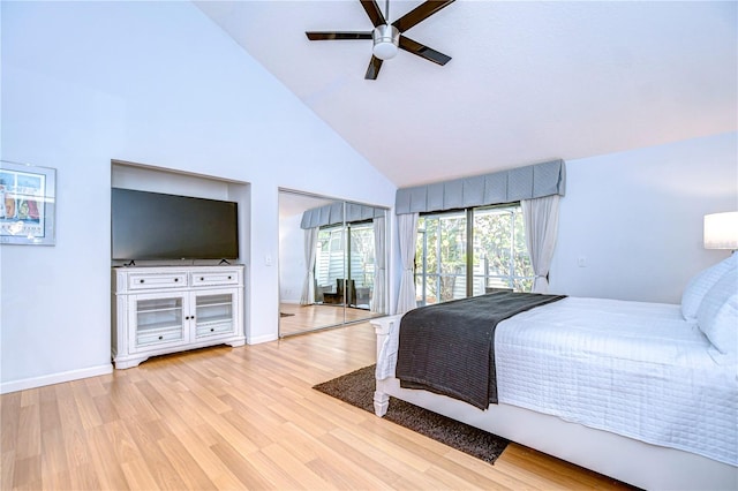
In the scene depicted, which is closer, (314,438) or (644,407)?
(644,407)

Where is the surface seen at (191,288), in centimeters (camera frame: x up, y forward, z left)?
(-46, 341, 189)

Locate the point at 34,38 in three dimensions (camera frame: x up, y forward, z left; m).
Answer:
(1.68, 2.58, 2.71)

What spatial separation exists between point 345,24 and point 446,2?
1.42 metres

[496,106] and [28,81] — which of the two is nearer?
[28,81]

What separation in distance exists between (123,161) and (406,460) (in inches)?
135

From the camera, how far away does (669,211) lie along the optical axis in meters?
3.43

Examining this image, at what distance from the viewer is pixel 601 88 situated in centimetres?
295

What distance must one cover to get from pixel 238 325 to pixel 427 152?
3.40 meters

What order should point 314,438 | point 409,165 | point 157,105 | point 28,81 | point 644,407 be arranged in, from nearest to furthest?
point 644,407 → point 314,438 → point 28,81 → point 157,105 → point 409,165

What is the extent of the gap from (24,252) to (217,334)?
1.75 meters

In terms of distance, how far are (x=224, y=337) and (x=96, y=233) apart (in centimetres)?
160

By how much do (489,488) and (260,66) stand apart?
15.0 feet

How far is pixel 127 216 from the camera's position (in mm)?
3135

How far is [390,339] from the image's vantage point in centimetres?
206

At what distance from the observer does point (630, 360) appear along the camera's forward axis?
4.46 ft

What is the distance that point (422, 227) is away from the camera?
18.7ft

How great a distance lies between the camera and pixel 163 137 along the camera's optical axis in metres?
3.21

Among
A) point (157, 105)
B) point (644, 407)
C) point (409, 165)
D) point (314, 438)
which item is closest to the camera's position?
point (644, 407)

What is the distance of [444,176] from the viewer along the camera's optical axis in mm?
5062

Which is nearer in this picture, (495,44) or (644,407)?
(644,407)

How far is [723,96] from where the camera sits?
2764 mm

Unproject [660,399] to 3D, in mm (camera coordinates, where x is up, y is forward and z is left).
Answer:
(-617, 1277, -1166)
